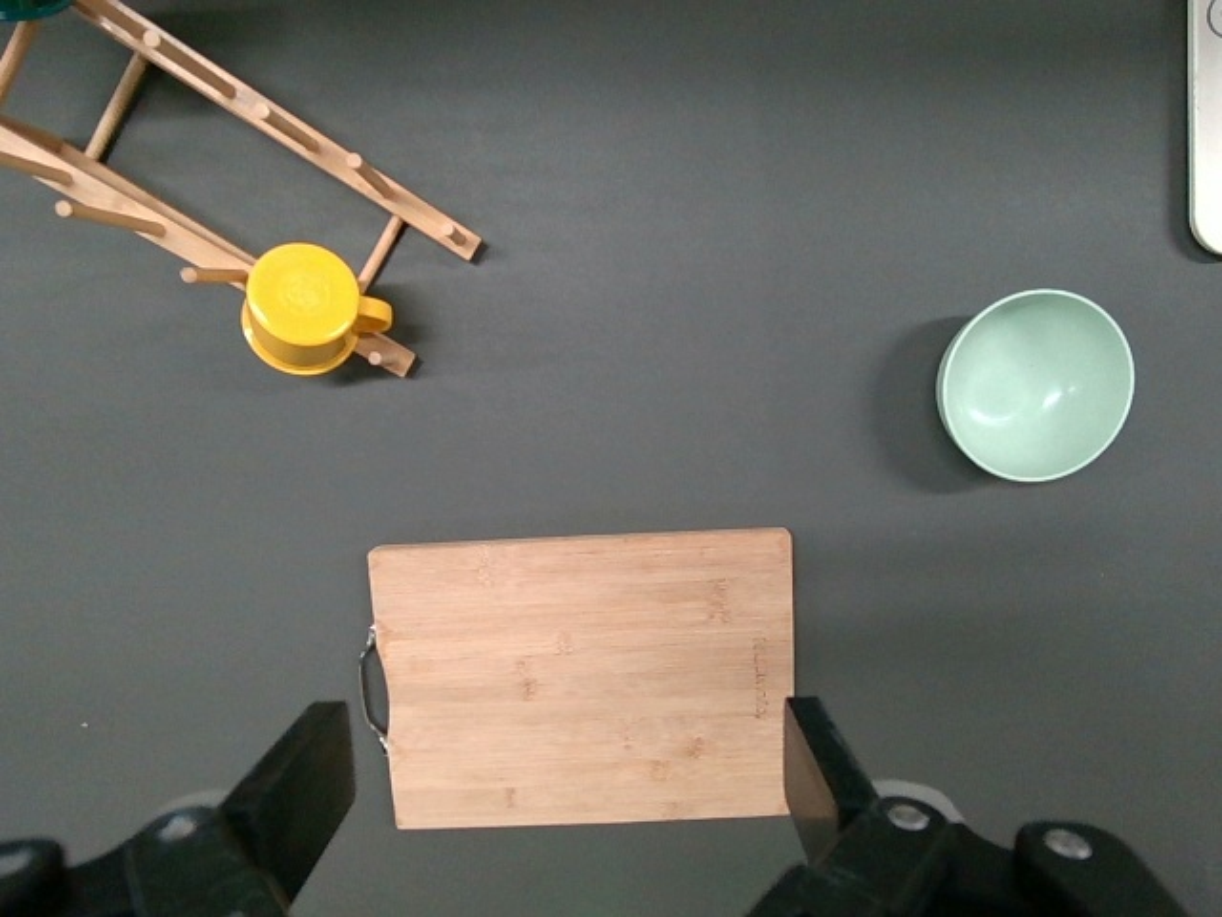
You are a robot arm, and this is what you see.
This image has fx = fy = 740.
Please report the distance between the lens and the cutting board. 59.0 centimeters
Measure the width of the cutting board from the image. 32.3 centimeters
